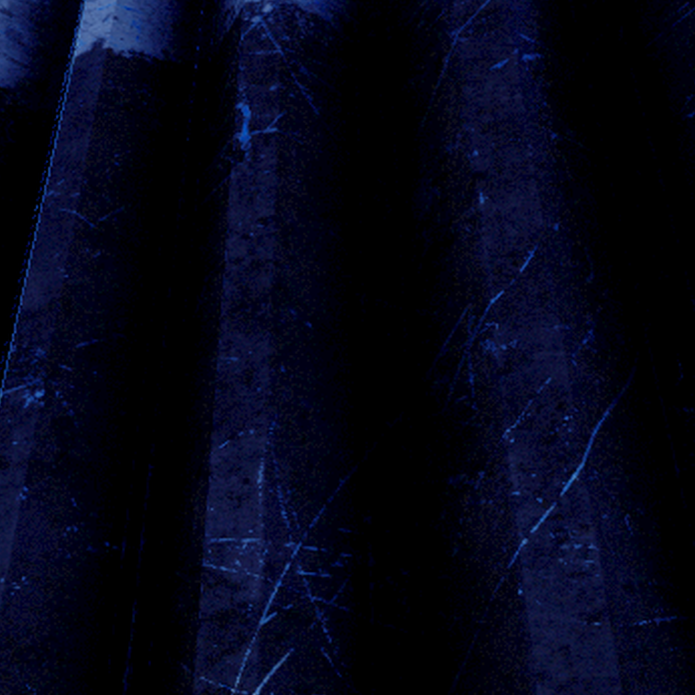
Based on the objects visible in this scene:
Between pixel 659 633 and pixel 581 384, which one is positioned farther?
pixel 581 384

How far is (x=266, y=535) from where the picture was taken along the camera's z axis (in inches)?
41.0

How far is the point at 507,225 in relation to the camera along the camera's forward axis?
123cm

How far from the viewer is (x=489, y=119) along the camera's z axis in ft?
4.44

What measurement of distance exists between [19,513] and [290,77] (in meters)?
1.15

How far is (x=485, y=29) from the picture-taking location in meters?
1.47

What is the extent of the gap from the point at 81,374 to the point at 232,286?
1.27 feet

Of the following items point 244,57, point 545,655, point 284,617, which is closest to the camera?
point 545,655

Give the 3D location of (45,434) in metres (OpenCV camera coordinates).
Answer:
(-0.62, 0.18, 1.24)

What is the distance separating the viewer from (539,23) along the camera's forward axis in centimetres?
153

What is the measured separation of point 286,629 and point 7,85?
1.85 metres

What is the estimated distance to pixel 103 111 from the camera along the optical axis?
5.46ft

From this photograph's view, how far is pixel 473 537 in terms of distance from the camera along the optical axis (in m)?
1.03

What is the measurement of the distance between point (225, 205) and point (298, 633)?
2.94ft

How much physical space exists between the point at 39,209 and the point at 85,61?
1.52 ft

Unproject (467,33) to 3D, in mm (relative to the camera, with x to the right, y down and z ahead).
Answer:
(238, -656, 1476)

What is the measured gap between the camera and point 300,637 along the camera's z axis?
997mm

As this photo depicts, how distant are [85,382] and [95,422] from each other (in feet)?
0.31

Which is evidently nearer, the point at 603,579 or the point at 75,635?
the point at 603,579

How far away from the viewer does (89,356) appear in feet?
4.46

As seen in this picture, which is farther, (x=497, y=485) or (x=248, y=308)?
(x=248, y=308)

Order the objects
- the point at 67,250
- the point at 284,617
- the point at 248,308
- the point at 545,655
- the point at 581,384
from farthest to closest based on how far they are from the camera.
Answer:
the point at 67,250, the point at 248,308, the point at 581,384, the point at 284,617, the point at 545,655

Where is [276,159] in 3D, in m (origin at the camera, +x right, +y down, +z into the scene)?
(-0.16, -0.40, 1.43)
